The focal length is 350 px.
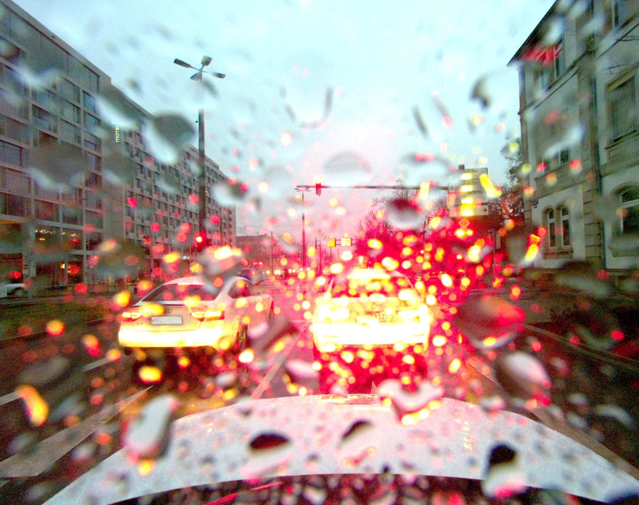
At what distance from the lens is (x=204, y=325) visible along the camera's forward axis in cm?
537

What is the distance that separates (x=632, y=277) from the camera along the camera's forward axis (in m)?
11.3

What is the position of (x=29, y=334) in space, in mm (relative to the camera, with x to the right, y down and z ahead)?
(-6416, 1812, 8183)

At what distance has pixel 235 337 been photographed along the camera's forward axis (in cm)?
566

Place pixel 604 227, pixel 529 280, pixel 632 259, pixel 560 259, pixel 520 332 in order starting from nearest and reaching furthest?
pixel 520 332, pixel 632 259, pixel 604 227, pixel 560 259, pixel 529 280

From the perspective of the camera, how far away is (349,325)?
4.93 meters

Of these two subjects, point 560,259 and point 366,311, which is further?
point 560,259

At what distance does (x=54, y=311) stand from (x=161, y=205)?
6561cm

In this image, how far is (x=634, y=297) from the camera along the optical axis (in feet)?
35.6

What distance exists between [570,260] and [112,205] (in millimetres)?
66712

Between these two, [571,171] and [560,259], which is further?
[560,259]

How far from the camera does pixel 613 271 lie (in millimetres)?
11950

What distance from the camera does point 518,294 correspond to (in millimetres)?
14925

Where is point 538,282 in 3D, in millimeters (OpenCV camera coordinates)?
(11011, 1461, 16579)

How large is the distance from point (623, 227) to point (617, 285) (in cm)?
207

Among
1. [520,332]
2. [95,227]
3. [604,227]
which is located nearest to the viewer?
[520,332]

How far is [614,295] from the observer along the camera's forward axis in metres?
11.7

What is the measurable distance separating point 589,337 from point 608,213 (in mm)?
8552

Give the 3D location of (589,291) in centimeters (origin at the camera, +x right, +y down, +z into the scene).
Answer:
(1057, 150, 1280)

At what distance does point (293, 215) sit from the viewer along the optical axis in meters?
45.1

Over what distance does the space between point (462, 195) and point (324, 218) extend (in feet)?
177

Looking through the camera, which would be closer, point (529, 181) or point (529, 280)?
point (529, 181)

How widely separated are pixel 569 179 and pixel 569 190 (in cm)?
44
